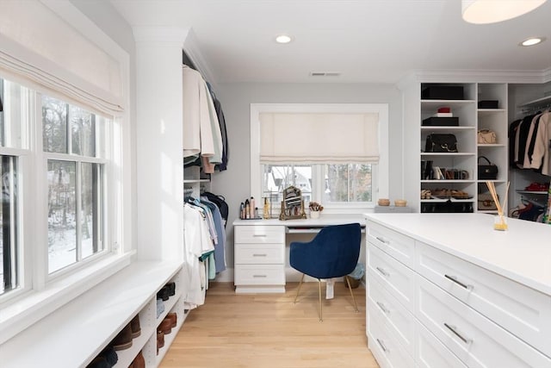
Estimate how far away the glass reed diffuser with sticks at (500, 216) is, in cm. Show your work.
Endpoints: (492, 181), (501, 230)
True size ≈ 24.4 cm
Size in pixels = sqrt((501 - 492)^2 + (230 - 181)^2) = 50 px
Focal length ≈ 300 px
Distance from the camera = focal length * true size / size in pixels = 300 * 24.4 / 50 = 146.4 cm
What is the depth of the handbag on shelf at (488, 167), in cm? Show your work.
Endpoints: (483, 155), (483, 180)
True size ≈ 28.1 cm
Size in pixels = 180 - 155 = 25 px
Distance from the camera = focal length * true size / size in pixels = 300 * 28.1 / 25 = 337.2 cm
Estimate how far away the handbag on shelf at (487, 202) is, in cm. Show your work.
Endpoints: (477, 206), (496, 206)
True size ≈ 21.7 cm
Size in pixels = 496 - 477 = 19 px
Distance from the camera = focal length * true size / size in pixels = 300 * 21.7 / 19 = 342.6 cm
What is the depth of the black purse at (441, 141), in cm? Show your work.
Endpoints: (425, 143), (457, 143)
True size ≈ 36.8 cm
Size in pixels = 457 - 425 = 32 px
Distance from the camera = focal length * true size / size in pixels = 300 * 36.8 / 32 = 345.0 cm
